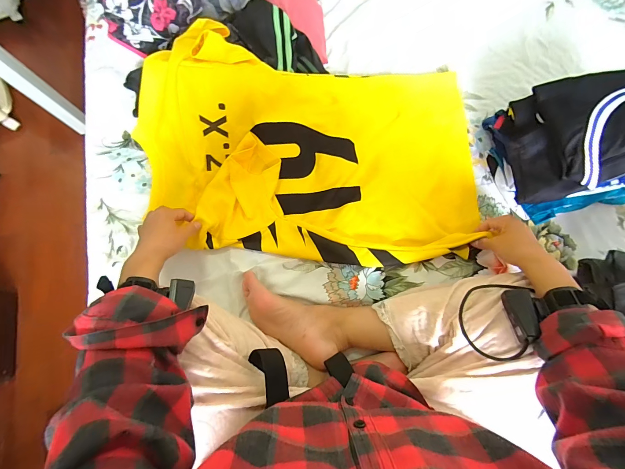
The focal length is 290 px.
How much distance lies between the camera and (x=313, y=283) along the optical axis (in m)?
0.554

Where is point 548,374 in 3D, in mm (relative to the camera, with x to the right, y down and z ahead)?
(284, 167, 350)

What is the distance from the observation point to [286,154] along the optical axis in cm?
56.1

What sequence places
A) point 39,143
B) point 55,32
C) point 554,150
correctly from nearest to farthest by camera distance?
1. point 554,150
2. point 39,143
3. point 55,32

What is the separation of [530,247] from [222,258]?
1.699 ft

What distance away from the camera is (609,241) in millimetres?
586

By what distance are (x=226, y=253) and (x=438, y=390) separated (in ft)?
1.351

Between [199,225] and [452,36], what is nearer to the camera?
[199,225]

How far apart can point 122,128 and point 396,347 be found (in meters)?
0.667

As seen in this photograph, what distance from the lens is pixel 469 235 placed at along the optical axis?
54.6cm

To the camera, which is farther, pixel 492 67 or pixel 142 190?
pixel 492 67

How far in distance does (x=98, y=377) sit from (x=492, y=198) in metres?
0.699

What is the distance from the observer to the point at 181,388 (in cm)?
31.3

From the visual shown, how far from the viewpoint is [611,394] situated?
0.876ft

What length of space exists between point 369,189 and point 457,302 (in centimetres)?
25.8

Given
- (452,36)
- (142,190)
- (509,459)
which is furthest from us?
(452,36)

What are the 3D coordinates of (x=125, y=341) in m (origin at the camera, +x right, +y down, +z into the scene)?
(-0.197, 0.113, 0.307)

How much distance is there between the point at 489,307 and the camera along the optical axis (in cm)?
44.1

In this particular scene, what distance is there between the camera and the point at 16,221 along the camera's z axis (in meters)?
1.058

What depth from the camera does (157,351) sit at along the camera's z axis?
0.325 metres

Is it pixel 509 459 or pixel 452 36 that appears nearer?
pixel 509 459

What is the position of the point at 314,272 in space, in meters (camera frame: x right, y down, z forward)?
(0.005, 0.073, 0.559)

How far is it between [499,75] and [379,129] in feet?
1.060
